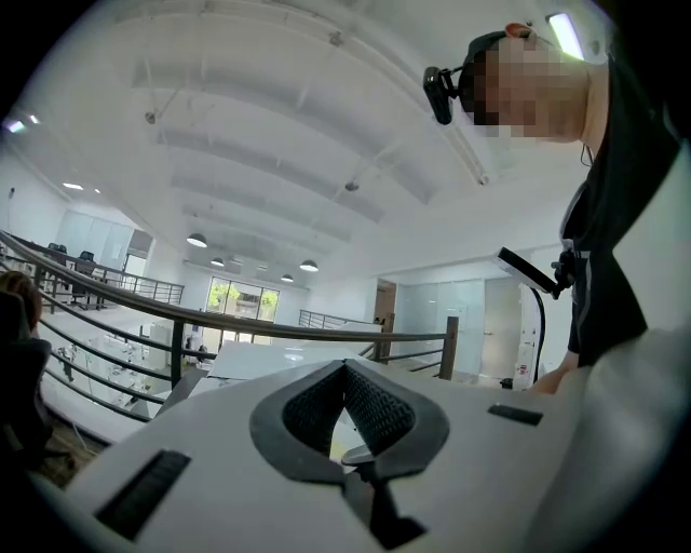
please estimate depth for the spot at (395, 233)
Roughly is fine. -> Roughly 383 centimeters
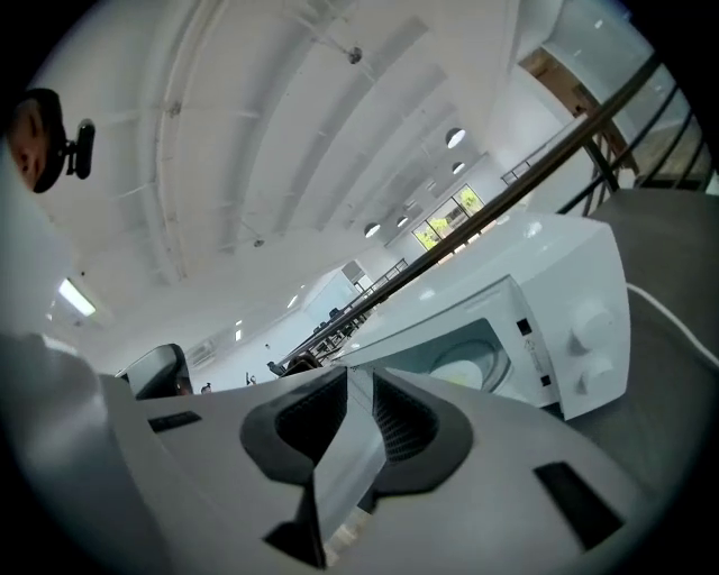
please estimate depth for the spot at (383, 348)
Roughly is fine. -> Roughly 26 centimeters
